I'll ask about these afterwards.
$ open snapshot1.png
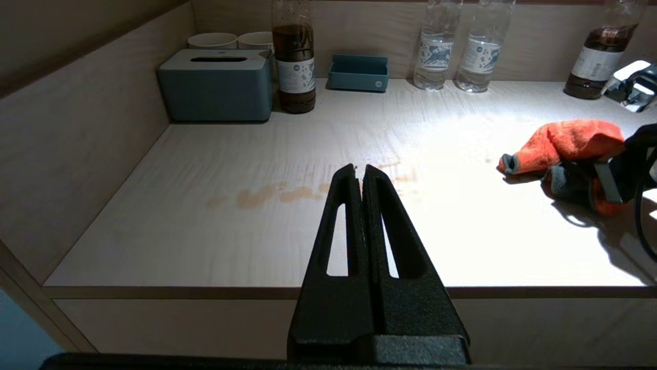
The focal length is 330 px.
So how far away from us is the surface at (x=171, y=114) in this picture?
53.0 centimeters.
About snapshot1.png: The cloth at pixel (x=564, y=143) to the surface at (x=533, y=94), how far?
Estimated: 29.5 centimeters.
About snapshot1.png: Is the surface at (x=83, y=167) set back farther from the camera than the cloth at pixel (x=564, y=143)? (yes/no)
no
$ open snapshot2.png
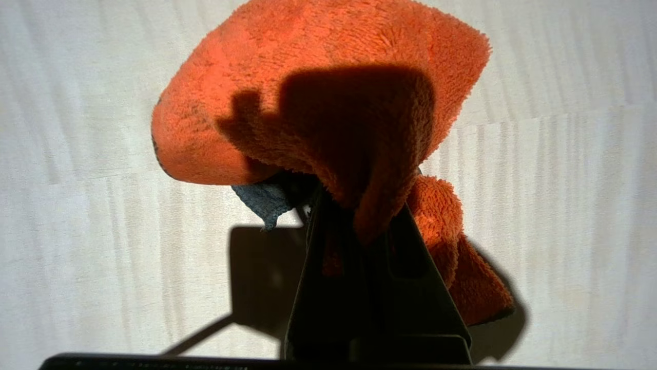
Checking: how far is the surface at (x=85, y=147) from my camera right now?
About 15.6 centimeters.
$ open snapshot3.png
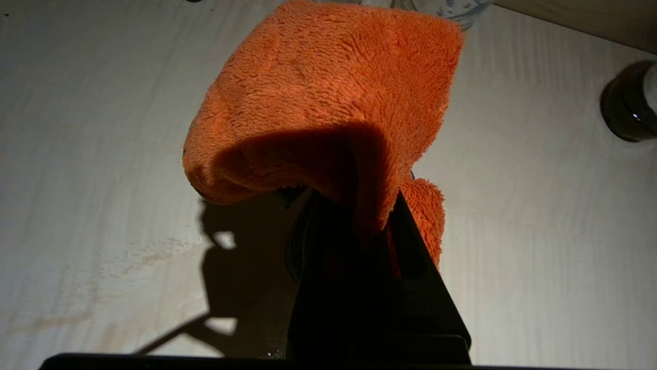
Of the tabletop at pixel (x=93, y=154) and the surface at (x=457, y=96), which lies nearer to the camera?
It's the tabletop at pixel (x=93, y=154).
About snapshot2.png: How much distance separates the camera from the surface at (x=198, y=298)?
Estimated at 16.8 centimeters.
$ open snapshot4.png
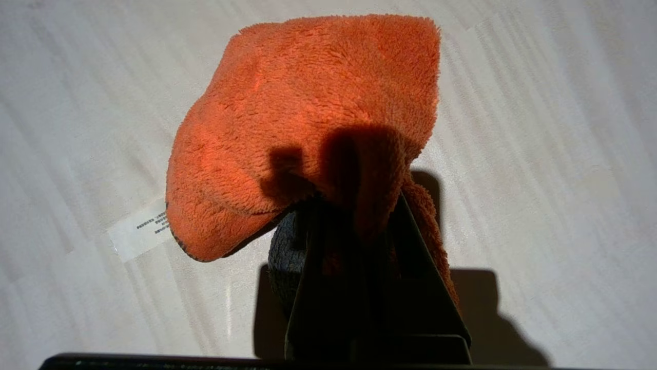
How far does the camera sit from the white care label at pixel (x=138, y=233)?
Around 17.5 centimeters.
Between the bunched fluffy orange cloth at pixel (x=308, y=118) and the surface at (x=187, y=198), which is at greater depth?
The surface at (x=187, y=198) lies farther out.
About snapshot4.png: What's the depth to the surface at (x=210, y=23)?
Depth: 18.2 centimeters.
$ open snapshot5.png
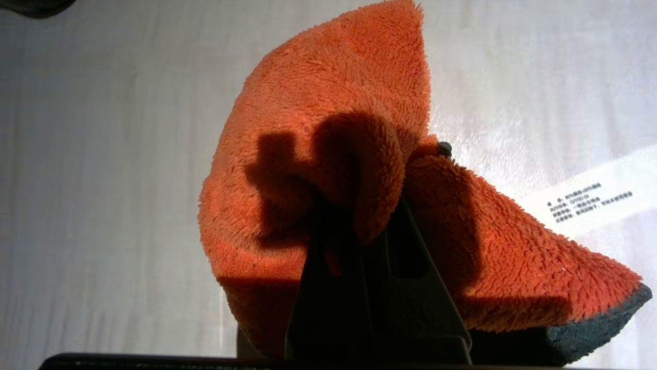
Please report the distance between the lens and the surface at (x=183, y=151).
It's about 15.2 centimeters away.
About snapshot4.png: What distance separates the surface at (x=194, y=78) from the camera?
18.0 centimeters.
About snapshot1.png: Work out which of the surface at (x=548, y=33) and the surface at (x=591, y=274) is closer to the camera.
The surface at (x=591, y=274) is nearer the lens.
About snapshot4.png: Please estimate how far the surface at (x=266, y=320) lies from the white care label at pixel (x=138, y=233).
The distance is about 8.1 centimeters.
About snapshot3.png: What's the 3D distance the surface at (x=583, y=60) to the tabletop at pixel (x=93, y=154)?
They're about 44.2 centimeters apart.
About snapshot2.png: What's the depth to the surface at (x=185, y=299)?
The camera is 16.7 centimeters from the surface at (x=185, y=299).
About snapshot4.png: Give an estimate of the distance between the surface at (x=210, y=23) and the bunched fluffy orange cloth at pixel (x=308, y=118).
Somewhere around 12.8 centimeters.
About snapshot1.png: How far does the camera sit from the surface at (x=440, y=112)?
The surface at (x=440, y=112) sits about 59.8 centimeters away.
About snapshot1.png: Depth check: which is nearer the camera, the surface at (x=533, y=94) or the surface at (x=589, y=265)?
That's the surface at (x=589, y=265).
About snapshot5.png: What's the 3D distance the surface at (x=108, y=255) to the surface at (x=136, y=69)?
Looks like 9.0 centimeters.
